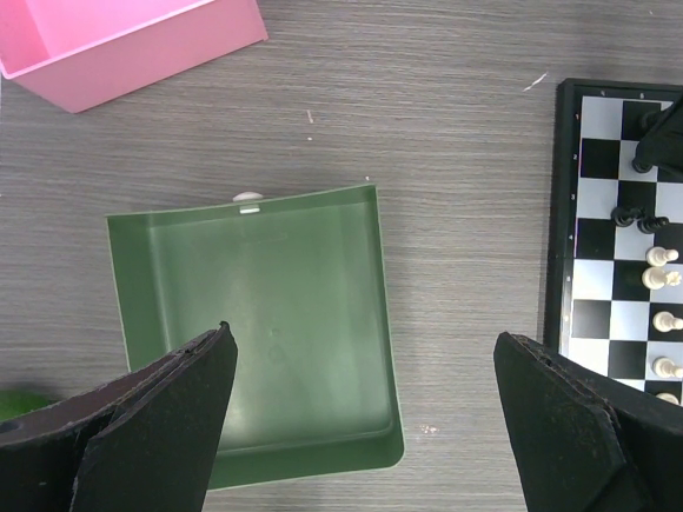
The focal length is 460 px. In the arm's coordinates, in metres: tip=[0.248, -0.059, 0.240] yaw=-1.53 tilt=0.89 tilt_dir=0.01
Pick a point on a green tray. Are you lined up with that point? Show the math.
Green tray: at (286, 270)
Spot straight below the gripper: (360, 310)
Offset right in the image ~ -0.059 m
Offset up in the image ~ 0.033 m
Image right, in the arm's axes = (cos(yaw), sin(yaw)) = (cos(-1.53), sin(-1.53)) = (0.041, -0.999)
Image up, in the arm's axes = (-sin(yaw), cos(yaw)) = (0.999, 0.041)
Move = offset right * image right + offset up * image up = -0.059 * (0.041, -0.999) + 0.033 * (0.999, 0.041) = (0.031, 0.060) m
New position = tip + move = (0.248, -0.059) + (0.031, 0.060) = (0.279, 0.001) m
Length of the move = sqrt(0.031**2 + 0.060**2) = 0.068 m
Lined up (within 0.02 m)? 0.068 >= 0.02, so no
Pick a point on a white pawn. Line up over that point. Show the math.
White pawn: at (657, 256)
Spot straight below the gripper: (360, 310)
Offset right in the image ~ 0.232 m
Offset up in the image ~ 0.043 m
Image right, in the arm's axes = (cos(yaw), sin(yaw)) = (cos(-1.53), sin(-1.53)) = (0.041, -0.999)
Image up, in the arm's axes = (-sin(yaw), cos(yaw)) = (0.999, 0.041)
Move = offset right * image right + offset up * image up = 0.232 * (0.041, -0.999) + 0.043 * (0.999, 0.041) = (0.052, -0.230) m
New position = tip + move = (0.248, -0.059) + (0.052, -0.230) = (0.300, -0.289) m
Length of the move = sqrt(0.052**2 + (-0.230)**2) = 0.236 m
Lined up to begin with (within 0.02 m)? 0.236 >= 0.02, so no
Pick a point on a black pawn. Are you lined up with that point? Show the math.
Black pawn: at (650, 224)
Spot straight below the gripper: (360, 310)
Offset right in the image ~ 0.225 m
Offset up in the image ~ 0.068 m
Image right, in the arm's axes = (cos(yaw), sin(yaw)) = (cos(-1.53), sin(-1.53)) = (0.041, -0.999)
Image up, in the arm's axes = (-sin(yaw), cos(yaw)) = (0.999, 0.041)
Move = offset right * image right + offset up * image up = 0.225 * (0.041, -0.999) + 0.068 * (0.999, 0.041) = (0.077, -0.222) m
New position = tip + move = (0.248, -0.059) + (0.077, -0.222) = (0.325, -0.281) m
Length of the move = sqrt(0.077**2 + (-0.222)**2) = 0.235 m
Lined up (within 0.02 m)? 0.235 >= 0.02, so no
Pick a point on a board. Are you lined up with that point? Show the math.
Board: at (601, 311)
Spot straight below the gripper: (360, 310)
Offset right in the image ~ 0.191 m
Offset up in the image ~ -0.001 m
Image right, in the arm's axes = (cos(yaw), sin(yaw)) = (cos(-1.53), sin(-1.53)) = (0.041, -0.999)
Image up, in the arm's axes = (-sin(yaw), cos(yaw)) = (0.999, 0.041)
Move = offset right * image right + offset up * image up = 0.191 * (0.041, -0.999) + (-0.001) * (0.999, 0.041) = (0.007, -0.191) m
New position = tip + move = (0.248, -0.059) + (0.007, -0.191) = (0.255, -0.250) m
Length of the move = sqrt(0.007**2 + (-0.191)**2) = 0.191 m
Lined up (within 0.02 m)? 0.191 >= 0.02, so no
